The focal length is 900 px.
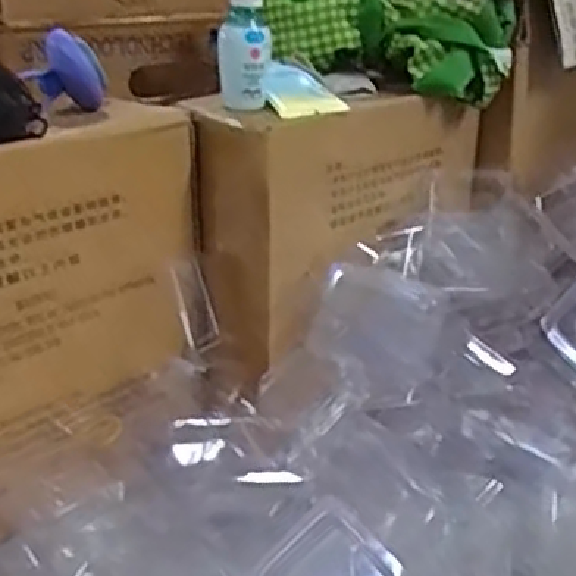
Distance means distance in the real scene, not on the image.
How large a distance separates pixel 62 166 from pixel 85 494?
23.2 centimetres

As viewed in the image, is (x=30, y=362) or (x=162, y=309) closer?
(x=30, y=362)

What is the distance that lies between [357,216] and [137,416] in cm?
23.4

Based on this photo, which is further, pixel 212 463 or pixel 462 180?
pixel 462 180

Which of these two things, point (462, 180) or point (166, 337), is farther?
point (462, 180)

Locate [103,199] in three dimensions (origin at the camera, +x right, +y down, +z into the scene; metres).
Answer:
(-0.127, -0.061, 0.626)

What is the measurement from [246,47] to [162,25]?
23.1 centimetres

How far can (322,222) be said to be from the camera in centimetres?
70.5

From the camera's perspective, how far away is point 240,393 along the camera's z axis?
2.249ft

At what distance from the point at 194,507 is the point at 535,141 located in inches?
18.63

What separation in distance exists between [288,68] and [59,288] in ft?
0.848

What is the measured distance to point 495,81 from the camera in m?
0.758

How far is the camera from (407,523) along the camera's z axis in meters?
0.539

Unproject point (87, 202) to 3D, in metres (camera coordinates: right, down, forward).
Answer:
(-0.136, -0.058, 0.617)

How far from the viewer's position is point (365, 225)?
0.738 m

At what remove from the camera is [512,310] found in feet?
2.256

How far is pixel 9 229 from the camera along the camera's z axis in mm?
579

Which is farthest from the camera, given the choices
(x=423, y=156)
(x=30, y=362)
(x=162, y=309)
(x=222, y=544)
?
(x=423, y=156)

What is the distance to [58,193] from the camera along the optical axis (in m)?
0.596

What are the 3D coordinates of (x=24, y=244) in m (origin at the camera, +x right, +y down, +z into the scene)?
(-0.171, -0.028, 0.591)

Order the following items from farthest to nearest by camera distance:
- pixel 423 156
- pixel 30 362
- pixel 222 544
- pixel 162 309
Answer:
pixel 423 156
pixel 162 309
pixel 30 362
pixel 222 544

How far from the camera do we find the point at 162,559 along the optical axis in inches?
22.86

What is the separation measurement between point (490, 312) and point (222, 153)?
0.236 meters
